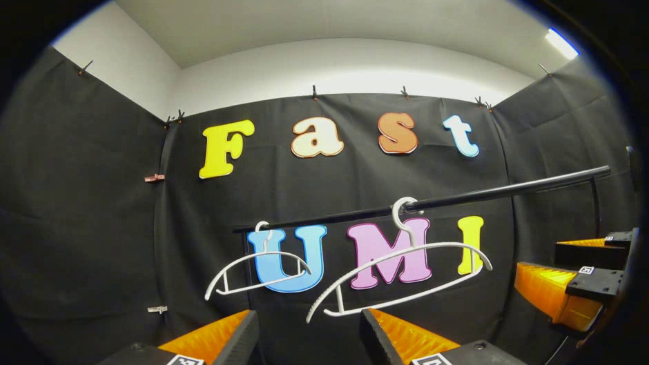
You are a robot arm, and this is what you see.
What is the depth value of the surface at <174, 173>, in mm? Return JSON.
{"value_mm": 960}
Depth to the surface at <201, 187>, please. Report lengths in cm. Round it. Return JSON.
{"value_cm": 95}
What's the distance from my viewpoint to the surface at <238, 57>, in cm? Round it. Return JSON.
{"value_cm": 166}
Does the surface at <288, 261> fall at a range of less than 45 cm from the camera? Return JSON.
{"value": false}
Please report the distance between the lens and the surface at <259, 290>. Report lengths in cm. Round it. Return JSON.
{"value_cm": 77}
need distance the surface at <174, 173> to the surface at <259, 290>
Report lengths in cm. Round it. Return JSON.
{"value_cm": 80}
